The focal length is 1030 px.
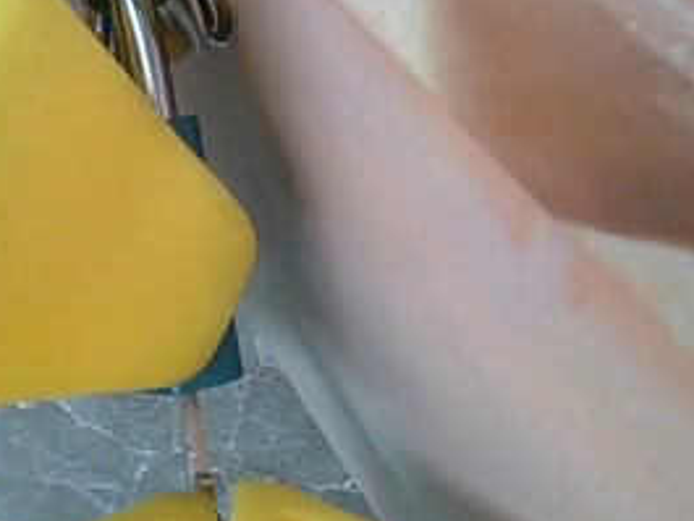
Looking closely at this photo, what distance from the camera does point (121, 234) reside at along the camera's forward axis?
80 millimetres

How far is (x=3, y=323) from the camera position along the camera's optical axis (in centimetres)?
7.4

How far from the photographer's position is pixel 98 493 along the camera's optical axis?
0.698 feet

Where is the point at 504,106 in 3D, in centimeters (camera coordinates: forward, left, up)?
(6.6, -1.0, 1.0)

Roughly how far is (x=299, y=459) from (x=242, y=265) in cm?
11.9

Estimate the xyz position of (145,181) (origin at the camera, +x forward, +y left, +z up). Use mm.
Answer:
(80, 16, 6)

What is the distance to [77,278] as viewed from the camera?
0.256 ft

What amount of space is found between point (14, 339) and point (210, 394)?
141 mm

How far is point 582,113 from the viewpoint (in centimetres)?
6.1

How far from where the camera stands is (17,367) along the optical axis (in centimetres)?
7.6

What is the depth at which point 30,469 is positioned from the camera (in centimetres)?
21.9

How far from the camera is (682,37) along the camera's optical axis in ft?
0.18
